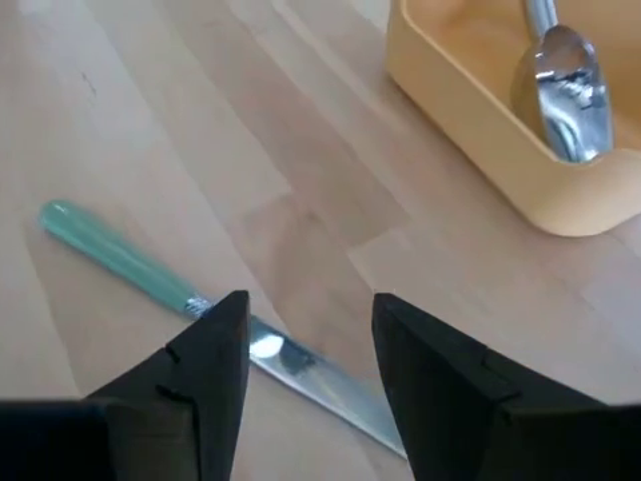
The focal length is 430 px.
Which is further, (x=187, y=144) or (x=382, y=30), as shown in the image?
(x=382, y=30)

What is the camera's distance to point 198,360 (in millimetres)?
67

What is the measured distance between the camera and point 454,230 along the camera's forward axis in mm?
249

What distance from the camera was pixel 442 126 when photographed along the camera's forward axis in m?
0.280

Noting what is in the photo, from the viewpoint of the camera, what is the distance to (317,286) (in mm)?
219

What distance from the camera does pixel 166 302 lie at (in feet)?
0.657

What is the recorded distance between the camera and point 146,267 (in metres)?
0.206

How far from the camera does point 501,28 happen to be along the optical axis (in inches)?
13.27

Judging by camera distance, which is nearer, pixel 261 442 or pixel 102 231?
pixel 261 442

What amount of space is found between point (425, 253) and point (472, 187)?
5.9 centimetres

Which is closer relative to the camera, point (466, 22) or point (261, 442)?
point (261, 442)

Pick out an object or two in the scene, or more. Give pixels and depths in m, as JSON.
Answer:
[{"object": "pale green handle", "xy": [119, 258], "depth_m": 0.206}, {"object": "silver scoop", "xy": [565, 86], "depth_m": 0.263}]

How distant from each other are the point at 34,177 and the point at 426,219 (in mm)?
224

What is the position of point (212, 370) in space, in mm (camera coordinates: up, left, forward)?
(-20, 17, 65)

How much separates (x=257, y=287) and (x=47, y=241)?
112mm

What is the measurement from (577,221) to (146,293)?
223mm

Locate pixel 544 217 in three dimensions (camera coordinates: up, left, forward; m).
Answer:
(0.013, -0.119, 0.245)

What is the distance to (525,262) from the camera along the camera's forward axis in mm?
244
